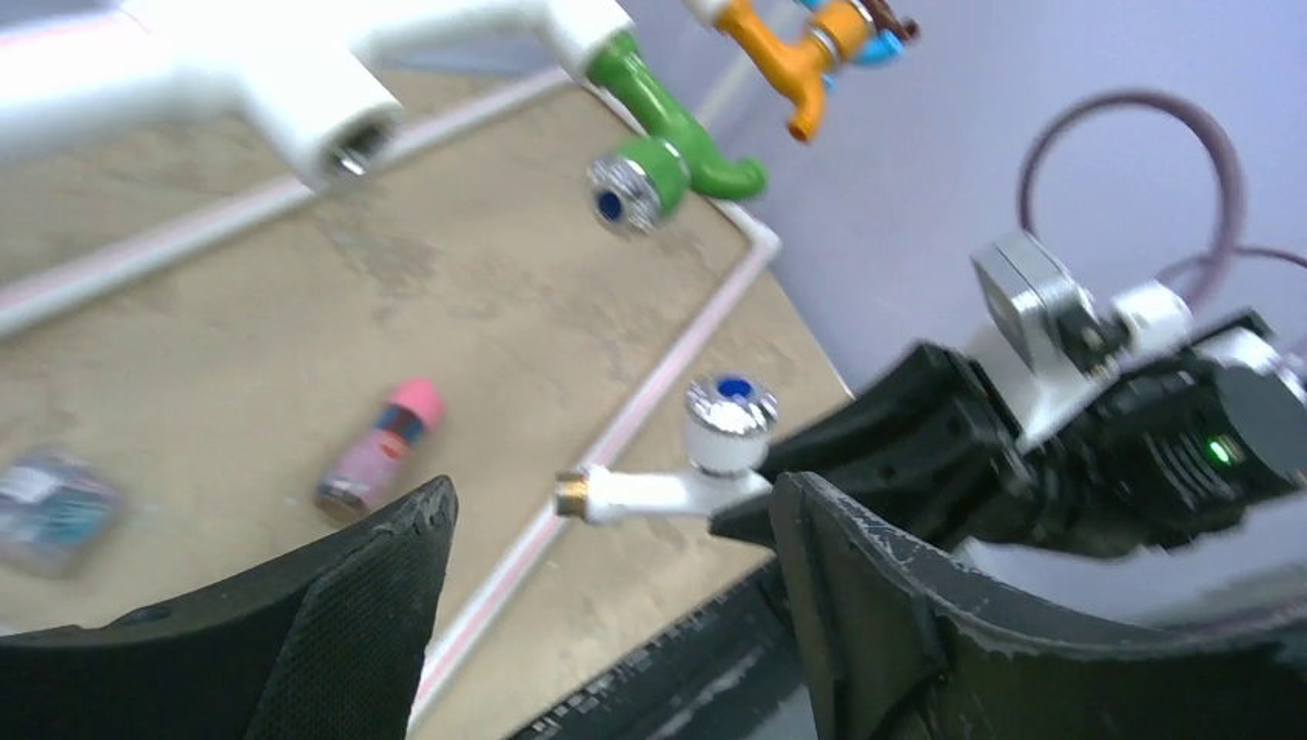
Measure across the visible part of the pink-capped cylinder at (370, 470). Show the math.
True span ≈ 12.5 cm
Opposite edges: (333, 516), (437, 391)
Span in pixels = √((437 − 333)² + (516 − 391)²) = 163 px
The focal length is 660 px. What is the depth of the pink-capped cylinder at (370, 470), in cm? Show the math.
Distance = focal length × true span / span in pixels = 660 × 12.5 / 163 = 50.6 cm
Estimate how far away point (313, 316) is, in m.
0.568
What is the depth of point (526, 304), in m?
0.700
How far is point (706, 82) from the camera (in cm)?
101.8
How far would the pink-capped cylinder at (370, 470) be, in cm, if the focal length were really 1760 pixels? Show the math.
Distance = focal length × true span / span in pixels = 1760 × 12.5 / 163 = 135.0 cm
